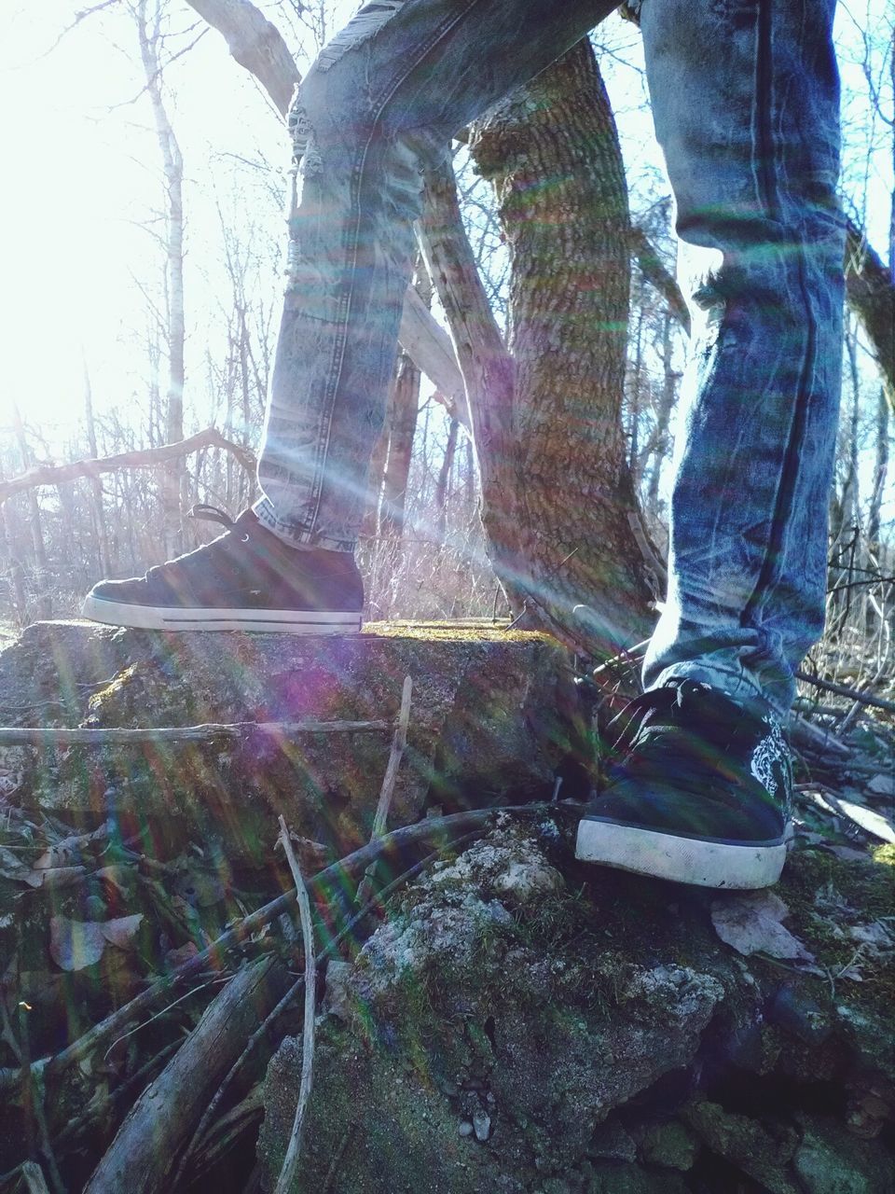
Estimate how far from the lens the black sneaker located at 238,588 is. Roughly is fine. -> 35 in.
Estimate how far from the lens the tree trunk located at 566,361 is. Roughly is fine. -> 67 in.
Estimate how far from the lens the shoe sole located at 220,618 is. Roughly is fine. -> 35 in.
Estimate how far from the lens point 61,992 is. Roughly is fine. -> 24 in.
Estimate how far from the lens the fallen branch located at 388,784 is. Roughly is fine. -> 28 in.
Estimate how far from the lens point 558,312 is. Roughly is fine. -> 68 in.
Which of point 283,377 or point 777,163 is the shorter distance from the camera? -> Point 777,163.
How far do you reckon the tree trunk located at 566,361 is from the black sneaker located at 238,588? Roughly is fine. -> 41 in.
